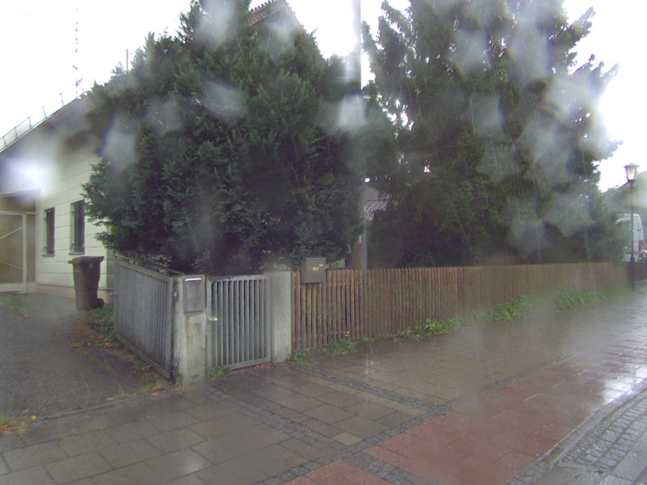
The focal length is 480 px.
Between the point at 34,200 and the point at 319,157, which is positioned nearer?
the point at 319,157

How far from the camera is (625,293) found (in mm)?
15763

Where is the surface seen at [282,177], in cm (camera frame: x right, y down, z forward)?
(-50, -77, 582)

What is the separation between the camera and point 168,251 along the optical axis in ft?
22.3

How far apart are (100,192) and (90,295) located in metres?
2.59

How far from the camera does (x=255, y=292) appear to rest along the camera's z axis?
665cm

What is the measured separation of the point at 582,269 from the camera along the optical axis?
13828 millimetres

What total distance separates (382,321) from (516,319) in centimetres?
422

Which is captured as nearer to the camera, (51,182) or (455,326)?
(455,326)

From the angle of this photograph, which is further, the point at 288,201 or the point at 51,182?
the point at 51,182

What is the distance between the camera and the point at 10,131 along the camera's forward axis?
11.1 m

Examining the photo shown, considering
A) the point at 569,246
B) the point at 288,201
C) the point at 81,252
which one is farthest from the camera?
the point at 569,246

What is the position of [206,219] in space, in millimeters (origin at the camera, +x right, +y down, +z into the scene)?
(-1395, -266, 5599)

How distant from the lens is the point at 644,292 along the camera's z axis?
55.7ft

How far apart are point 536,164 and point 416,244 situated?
393cm

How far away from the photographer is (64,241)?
34.9 feet

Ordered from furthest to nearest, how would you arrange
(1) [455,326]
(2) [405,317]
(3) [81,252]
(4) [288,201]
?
1. (3) [81,252]
2. (1) [455,326]
3. (2) [405,317]
4. (4) [288,201]

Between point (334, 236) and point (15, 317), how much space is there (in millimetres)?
5214

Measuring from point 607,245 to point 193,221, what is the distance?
14362mm

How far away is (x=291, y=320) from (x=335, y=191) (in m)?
1.85

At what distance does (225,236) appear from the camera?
679 centimetres

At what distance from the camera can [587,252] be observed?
608 inches

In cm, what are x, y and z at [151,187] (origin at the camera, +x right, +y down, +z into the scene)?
(-215, -66, 582)
